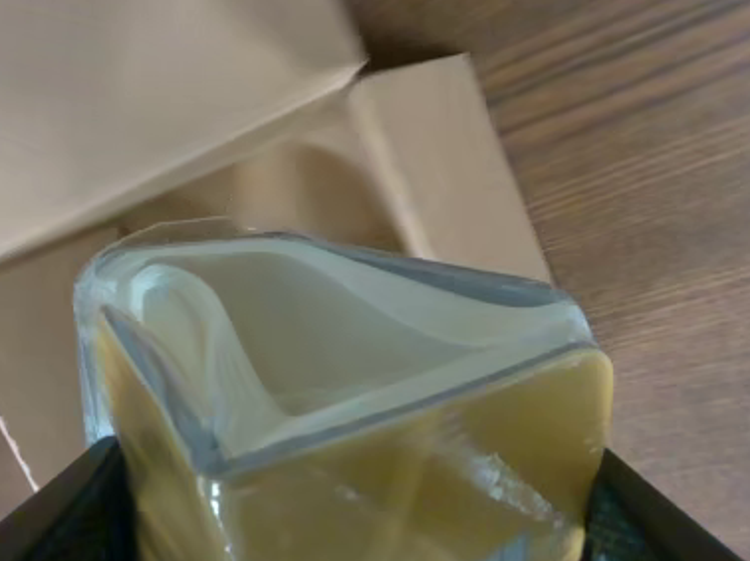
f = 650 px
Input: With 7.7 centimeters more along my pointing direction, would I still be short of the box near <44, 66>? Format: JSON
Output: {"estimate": true}
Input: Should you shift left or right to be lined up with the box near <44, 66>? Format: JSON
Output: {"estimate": "left"}
